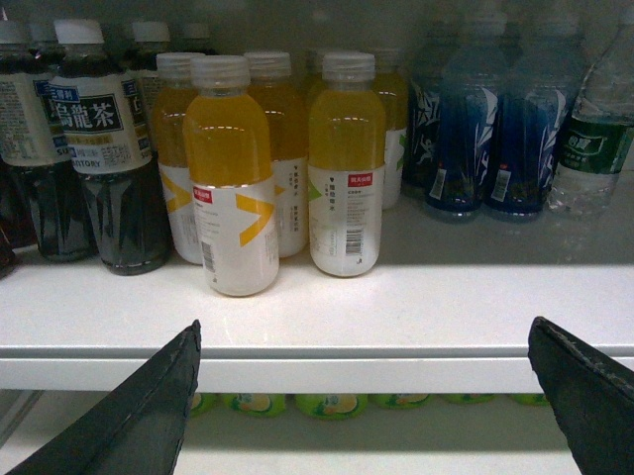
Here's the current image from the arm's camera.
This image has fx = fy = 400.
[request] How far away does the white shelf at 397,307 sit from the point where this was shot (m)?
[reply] Maybe 0.33m.
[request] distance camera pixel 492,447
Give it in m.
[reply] 0.48m.
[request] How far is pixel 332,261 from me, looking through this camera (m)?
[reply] Approximately 0.35m.
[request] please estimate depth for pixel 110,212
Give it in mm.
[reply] Somewhere near 333mm.
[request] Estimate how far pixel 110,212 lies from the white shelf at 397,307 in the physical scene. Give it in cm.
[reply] Around 25cm.
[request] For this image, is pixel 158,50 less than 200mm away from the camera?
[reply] No.
